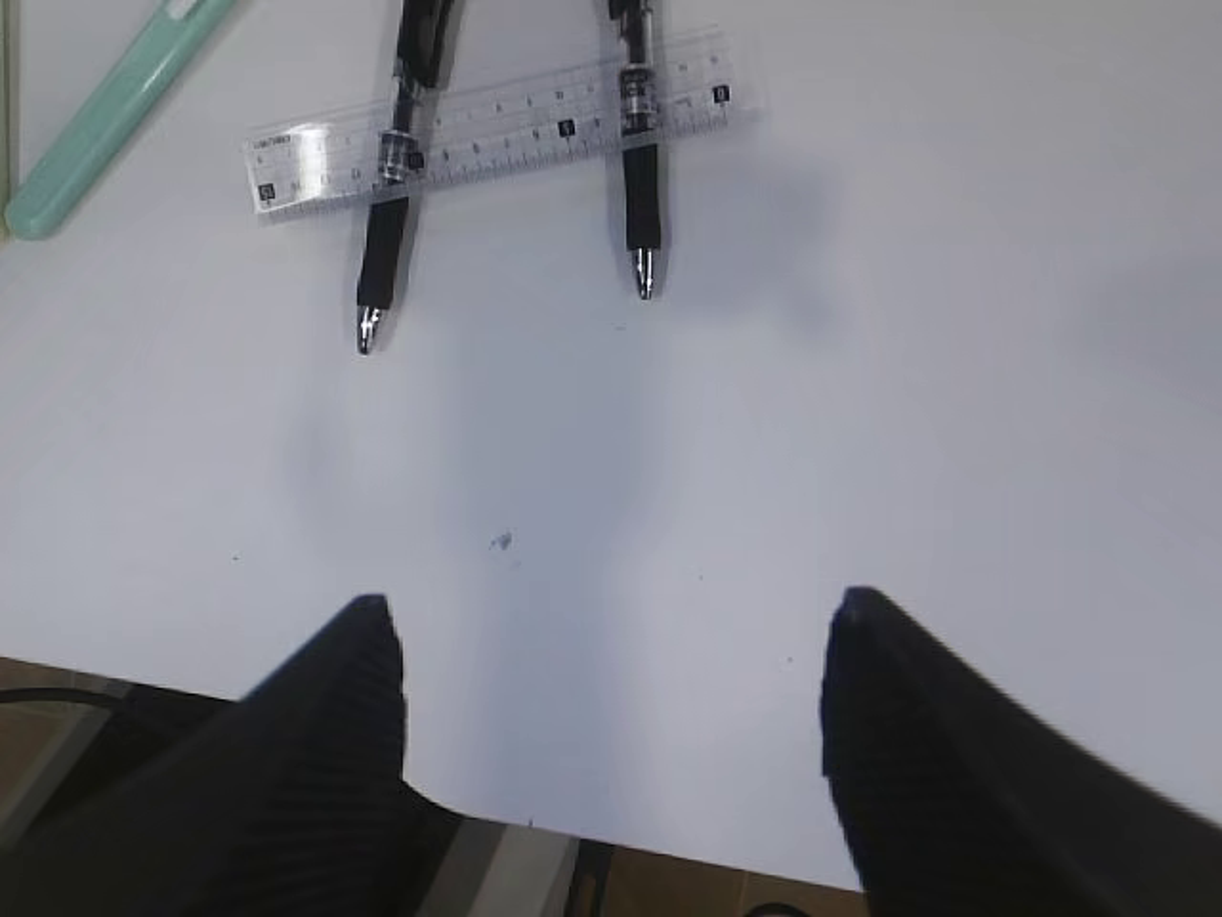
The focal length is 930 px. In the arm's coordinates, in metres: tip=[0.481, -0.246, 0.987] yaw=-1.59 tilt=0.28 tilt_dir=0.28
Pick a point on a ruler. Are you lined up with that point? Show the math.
Ruler: at (319, 163)
Spot straight below the gripper: (643, 405)
Gap right in the picture: about -0.106 m
Gap up in the picture: about 0.079 m
Picture right, in the arm's axes = (cos(yaw), sin(yaw)) = (cos(-1.59), sin(-1.59)) = (-0.019, -1.000)
Picture up, in the arm's axes = (-sin(yaw), cos(yaw)) = (1.000, -0.019)
Move = gap right * picture right + gap up * picture up = -0.106 * (-0.019, -1.000) + 0.079 * (1.000, -0.019) = (0.081, 0.104) m
New position = tip + move = (0.481, -0.246) + (0.081, 0.104) = (0.562, -0.142) m
Length of the move = sqrt(0.081^2 + 0.104^2) = 0.132 m
Lined up (within 0.02 m)? 0.132 >= 0.02, so no
